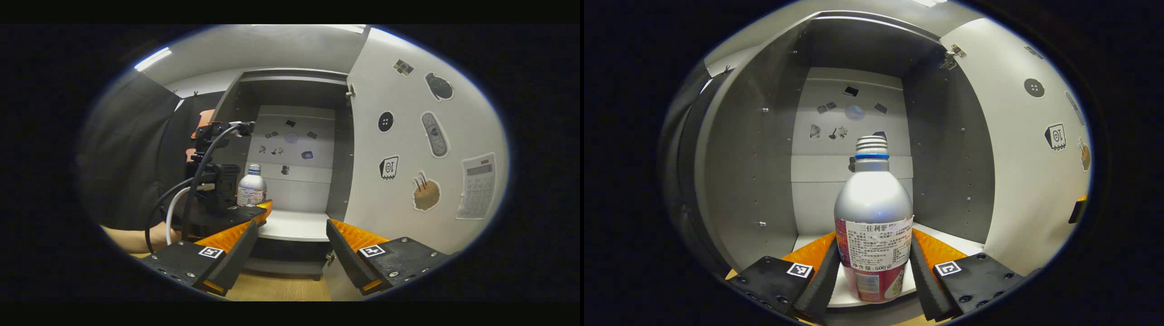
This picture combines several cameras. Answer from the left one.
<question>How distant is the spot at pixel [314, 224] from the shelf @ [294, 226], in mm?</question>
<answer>About 75 millimeters.</answer>
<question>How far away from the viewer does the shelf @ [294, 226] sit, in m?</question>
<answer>About 0.423 meters.</answer>
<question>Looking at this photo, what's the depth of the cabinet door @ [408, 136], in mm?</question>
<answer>About 136 millimeters.</answer>
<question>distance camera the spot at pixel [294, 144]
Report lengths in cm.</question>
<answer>About 65.8 centimeters.</answer>
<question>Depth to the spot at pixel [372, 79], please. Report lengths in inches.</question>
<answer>About 8.7 inches.</answer>
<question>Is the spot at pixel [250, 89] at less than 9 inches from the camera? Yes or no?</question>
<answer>No.</answer>
